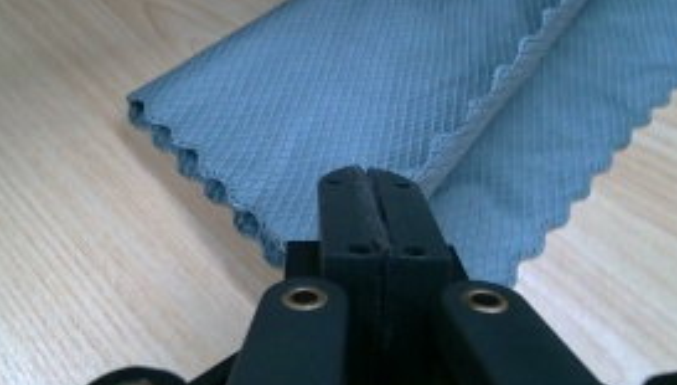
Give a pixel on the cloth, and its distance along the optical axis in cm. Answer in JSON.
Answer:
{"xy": [390, 58], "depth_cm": 19.3}

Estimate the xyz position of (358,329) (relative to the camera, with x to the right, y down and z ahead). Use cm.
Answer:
(0.3, 2.0, 7.9)

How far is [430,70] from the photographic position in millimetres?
191

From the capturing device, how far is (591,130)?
17.5 cm

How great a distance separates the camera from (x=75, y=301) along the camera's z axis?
135 millimetres

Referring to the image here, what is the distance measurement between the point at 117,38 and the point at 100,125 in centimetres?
4.4

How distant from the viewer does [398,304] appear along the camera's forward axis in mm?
78

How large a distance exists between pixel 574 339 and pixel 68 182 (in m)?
0.146

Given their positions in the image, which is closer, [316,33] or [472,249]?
[472,249]

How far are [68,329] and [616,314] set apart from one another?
13.8 centimetres

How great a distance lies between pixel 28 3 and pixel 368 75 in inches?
5.46

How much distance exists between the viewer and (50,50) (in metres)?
0.192

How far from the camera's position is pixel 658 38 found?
0.205 meters

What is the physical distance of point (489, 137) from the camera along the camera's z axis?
0.565 ft

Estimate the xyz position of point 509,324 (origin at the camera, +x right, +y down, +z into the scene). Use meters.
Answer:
(0.021, 0.016, 0.067)

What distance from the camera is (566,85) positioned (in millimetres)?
186

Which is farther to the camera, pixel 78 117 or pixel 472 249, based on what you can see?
pixel 78 117

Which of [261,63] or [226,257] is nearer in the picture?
[226,257]
